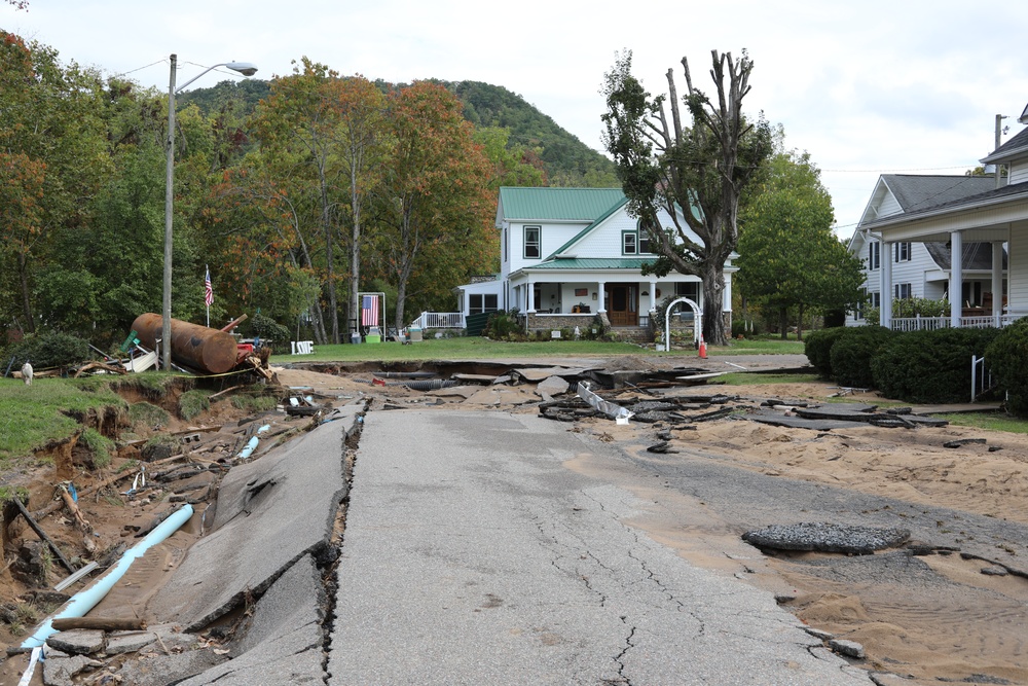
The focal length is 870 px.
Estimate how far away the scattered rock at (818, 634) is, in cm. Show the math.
Edges: (801, 628), (834, 638)
Actual size: about 20.0 cm
Size in pixels = sqrt((834 - 801)^2 + (638 - 628)^2) = 34 px
Distance from the camera = focal length * actual size / size in pixels = 870 * 20.0 / 34 = 511.8 cm
